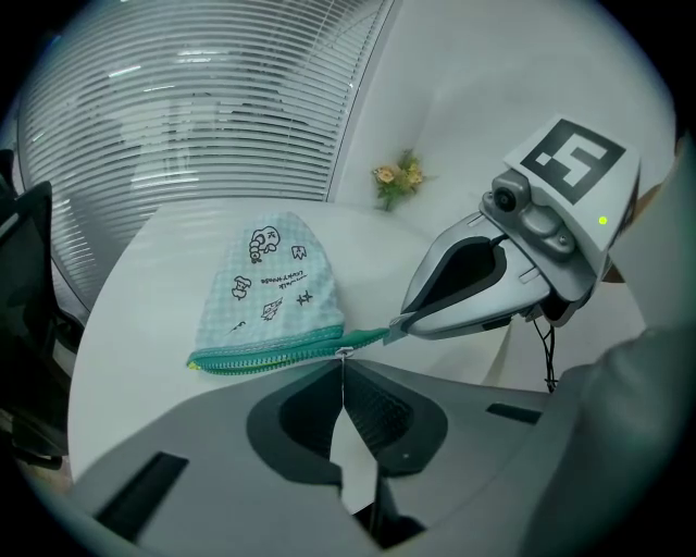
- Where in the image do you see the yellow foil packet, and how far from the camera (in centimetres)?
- This photo doesn't show any yellow foil packet.
- how about the spot at (x=340, y=425), is it farther than 7 centimetres from the camera
(yes/no)
- Yes
- At which pixel can you see the pouch, and how far away, in centimetres?
- (x=272, y=288), 17.2 centimetres
